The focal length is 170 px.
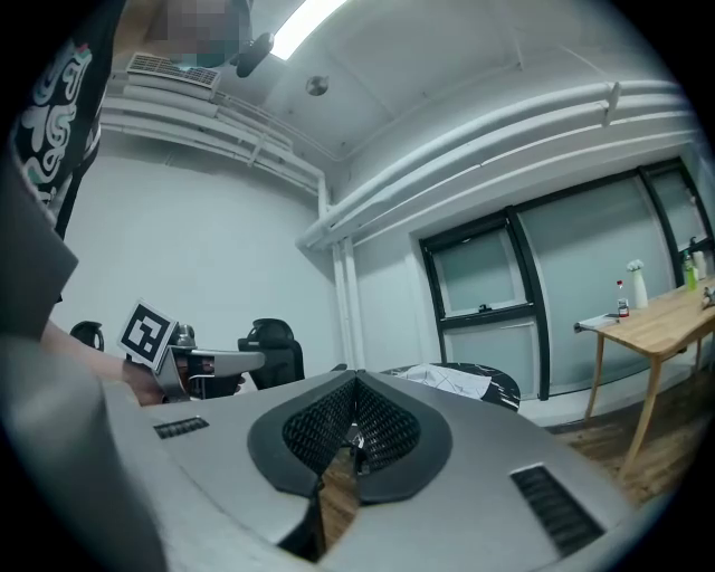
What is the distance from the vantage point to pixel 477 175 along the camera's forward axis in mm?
1027

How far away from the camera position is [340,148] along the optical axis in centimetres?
188.6

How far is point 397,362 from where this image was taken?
1483 mm

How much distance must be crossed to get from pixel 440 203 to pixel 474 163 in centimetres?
43.6

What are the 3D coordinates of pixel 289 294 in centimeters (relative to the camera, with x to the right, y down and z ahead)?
(-68.6, 9.9, 163.4)

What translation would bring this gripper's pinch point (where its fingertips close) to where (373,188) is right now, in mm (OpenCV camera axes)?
(124, -761, 1030)

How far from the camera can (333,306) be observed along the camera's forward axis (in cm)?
200.8

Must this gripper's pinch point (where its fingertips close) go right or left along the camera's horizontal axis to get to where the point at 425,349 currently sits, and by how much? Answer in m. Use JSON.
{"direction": "right", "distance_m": 0.573}

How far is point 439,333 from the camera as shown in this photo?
4.879 feet

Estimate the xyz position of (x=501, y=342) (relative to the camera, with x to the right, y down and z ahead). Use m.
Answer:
(1.238, 0.500, 1.158)

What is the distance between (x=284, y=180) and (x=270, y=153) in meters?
0.443

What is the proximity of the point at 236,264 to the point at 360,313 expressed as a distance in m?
1.309

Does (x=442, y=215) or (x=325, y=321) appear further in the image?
(x=325, y=321)

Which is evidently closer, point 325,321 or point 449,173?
point 449,173

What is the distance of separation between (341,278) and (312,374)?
104.7 centimetres

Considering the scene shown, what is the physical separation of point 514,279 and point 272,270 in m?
2.221

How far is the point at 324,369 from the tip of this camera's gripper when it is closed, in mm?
1848

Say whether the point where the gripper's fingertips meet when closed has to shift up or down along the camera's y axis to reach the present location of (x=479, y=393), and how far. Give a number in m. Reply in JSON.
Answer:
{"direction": "down", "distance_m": 0.334}

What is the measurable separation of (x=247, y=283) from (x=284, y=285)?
36.3cm

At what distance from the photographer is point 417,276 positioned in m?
1.415

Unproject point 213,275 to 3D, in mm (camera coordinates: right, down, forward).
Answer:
(-1176, -76, 1134)

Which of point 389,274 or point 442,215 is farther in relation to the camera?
point 389,274

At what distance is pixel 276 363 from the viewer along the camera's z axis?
2.511ft

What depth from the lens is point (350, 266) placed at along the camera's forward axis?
170.7 centimetres

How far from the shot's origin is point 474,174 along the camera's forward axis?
1.026 m
